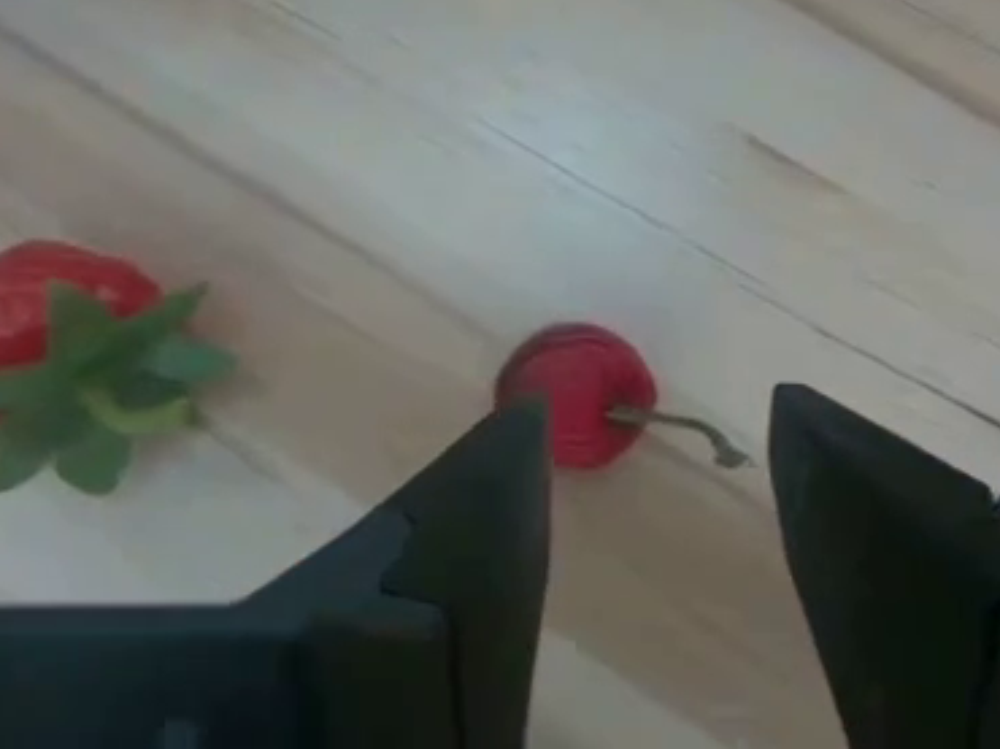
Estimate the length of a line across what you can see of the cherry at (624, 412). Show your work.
Physical size ≈ 1.9 cm
Endpoints: (569, 470), (654, 382)
Size in pixels = √((654 - 569)² + (470 - 382)²) = 122 px
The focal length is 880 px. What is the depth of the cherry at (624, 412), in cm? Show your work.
Depth = focal length × physical size / size in pixels = 880 × 1.9 / 122 = 13.7 cm
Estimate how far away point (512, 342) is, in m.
0.148
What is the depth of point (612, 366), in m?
0.137
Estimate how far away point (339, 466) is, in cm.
14.6
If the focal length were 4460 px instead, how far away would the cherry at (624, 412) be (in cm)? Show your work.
Depth = focal length × physical size / size in pixels = 4460 × 1.9 / 122 = 69.5 cm
